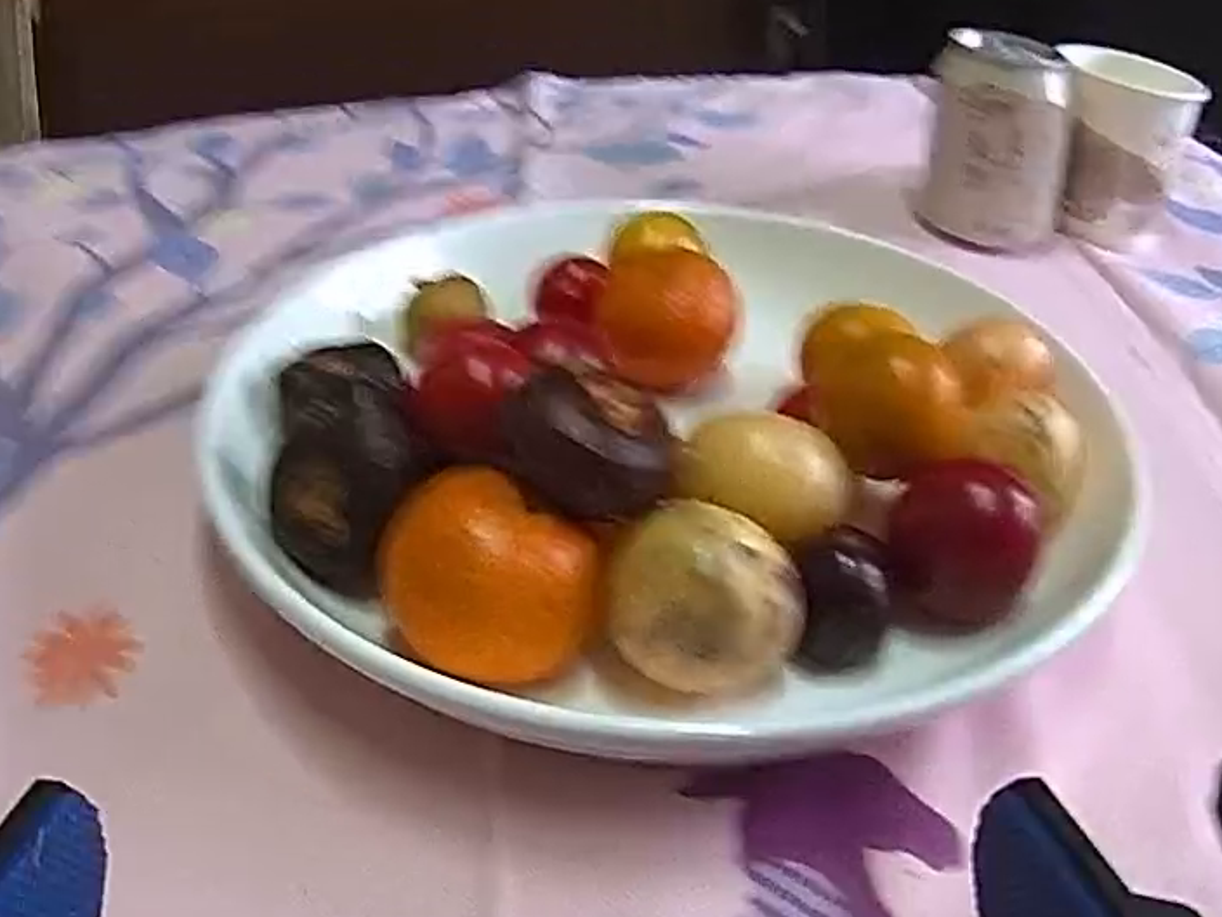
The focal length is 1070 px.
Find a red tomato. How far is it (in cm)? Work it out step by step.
Location: (469, 376)
Opposite edges: (439, 452), (491, 338)
Size in pixels = √((491 − 439)² + (452 − 338)²) = 125 px
True size ≈ 3.0 cm
Depth = focal length × true size ÷ size in pixels = 1070 × 3.0 ÷ 125 = 25.7 cm
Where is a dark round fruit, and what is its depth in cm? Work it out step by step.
Location: (846, 570)
Opposite edges: (844, 527), (844, 672)
Size in pixels = 672 − 527 = 145 px
True size ≈ 3.3 cm
Depth = focal length × true size ÷ size in pixels = 1070 × 3.3 ÷ 145 = 24.4 cm
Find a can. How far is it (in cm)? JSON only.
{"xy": [1000, 132], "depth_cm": 40.9}
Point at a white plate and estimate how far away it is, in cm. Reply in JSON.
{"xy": [788, 264], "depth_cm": 37.5}
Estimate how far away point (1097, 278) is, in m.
0.42
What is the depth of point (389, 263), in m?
0.35
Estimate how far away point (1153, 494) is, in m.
0.30
